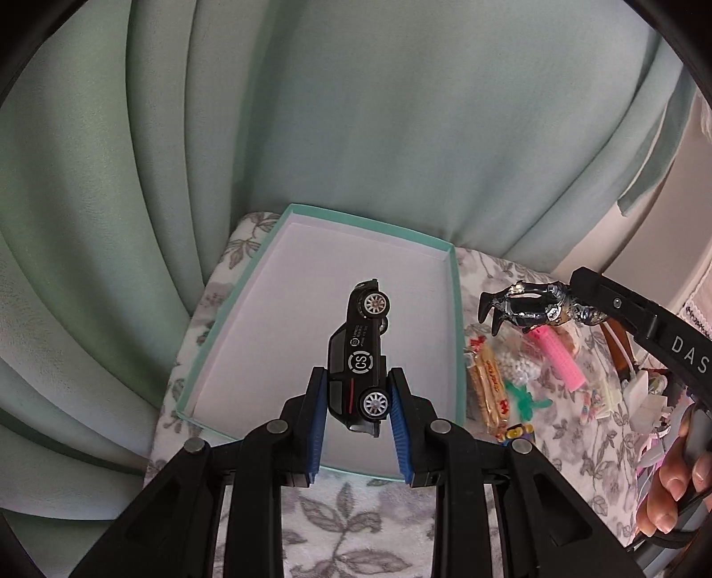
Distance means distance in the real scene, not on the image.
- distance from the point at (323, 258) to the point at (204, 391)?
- 0.205 metres
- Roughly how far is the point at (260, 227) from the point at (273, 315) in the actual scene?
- 0.145 metres
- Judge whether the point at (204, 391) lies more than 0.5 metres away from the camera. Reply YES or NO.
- NO
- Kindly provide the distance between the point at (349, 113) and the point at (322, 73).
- 0.055 metres
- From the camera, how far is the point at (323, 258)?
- 0.330 metres
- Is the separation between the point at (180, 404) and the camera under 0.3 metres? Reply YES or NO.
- YES
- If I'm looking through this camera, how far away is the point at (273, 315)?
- 0.271 metres
